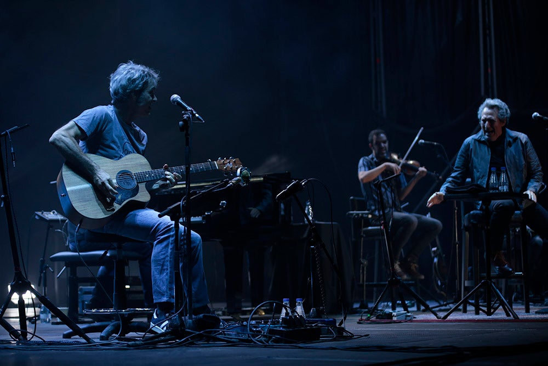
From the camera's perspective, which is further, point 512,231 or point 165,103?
point 165,103

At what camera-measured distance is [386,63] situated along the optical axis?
8648mm

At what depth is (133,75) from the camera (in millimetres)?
4195

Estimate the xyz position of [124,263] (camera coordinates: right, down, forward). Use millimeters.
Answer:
(-953, 514, 4172)

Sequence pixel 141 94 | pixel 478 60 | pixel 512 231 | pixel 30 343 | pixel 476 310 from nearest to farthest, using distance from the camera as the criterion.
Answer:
pixel 30 343
pixel 141 94
pixel 476 310
pixel 512 231
pixel 478 60

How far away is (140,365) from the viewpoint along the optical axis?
2453 millimetres

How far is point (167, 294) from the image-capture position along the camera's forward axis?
379cm

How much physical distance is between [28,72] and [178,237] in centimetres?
481

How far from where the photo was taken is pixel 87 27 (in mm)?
7867

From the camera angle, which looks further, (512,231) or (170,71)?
(170,71)

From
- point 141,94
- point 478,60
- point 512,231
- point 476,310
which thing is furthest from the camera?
point 478,60

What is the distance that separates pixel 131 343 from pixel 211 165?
181 cm

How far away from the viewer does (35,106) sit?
7.62m

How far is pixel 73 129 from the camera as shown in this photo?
156 inches

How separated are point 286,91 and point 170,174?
17.3ft

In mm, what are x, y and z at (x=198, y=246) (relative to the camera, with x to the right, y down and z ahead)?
(-456, 385, 3961)

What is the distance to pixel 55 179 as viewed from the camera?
7695 mm

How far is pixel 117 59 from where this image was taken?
8047 mm

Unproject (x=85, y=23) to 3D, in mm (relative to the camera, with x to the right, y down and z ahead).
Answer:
(-2260, -1908, 7852)

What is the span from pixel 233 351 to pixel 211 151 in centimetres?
608

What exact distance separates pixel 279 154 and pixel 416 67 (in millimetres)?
2171

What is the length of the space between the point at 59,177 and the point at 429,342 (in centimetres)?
236

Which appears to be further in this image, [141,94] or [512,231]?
[512,231]
